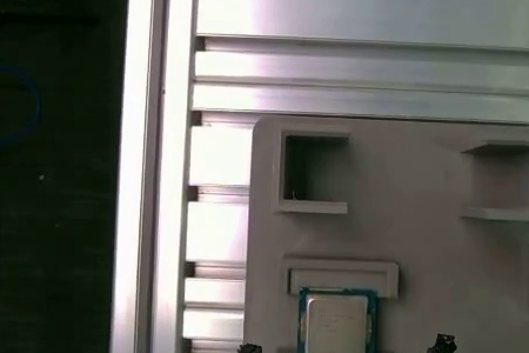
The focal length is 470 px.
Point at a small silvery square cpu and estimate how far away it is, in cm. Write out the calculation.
Position in the image: (337, 318)
Endpoints: (298, 325), (375, 327)
Span in pixels = √((375 − 298)² + (327 − 325)²) = 77 px
Real span ≈ 3.7 cm
Distance from the camera = focal length × real span / span in pixels = 470 × 3.7 / 77 = 22.6 cm
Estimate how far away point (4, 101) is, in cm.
110.2
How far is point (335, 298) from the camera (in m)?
0.225
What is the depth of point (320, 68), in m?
0.250
